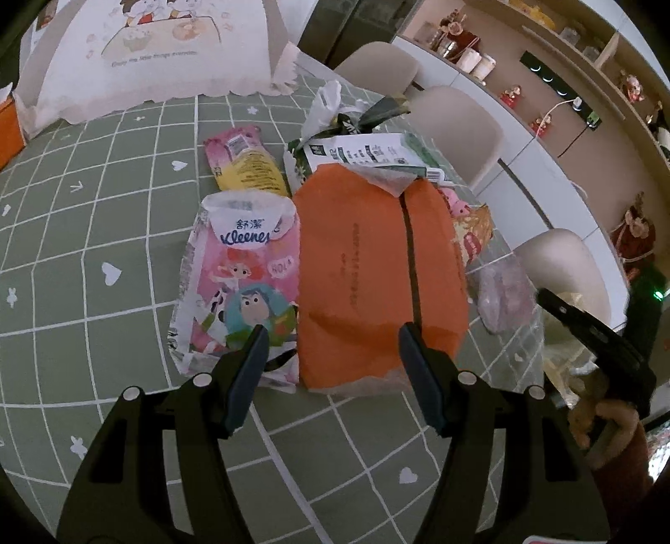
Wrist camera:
How far does the camera sit from the Kleenex wrapper at <238, 272>? Tell me briefly.
Answer: Maybe 133 mm.
Distance of the orange packet at <377, 272> from the lens? Tell me briefly.
Answer: I'd say 149 mm.
Along the viewing direction, how far away is the surface at <481, 346>? Tell me briefly.
Answer: The surface at <481, 346> sits about 212 mm away.
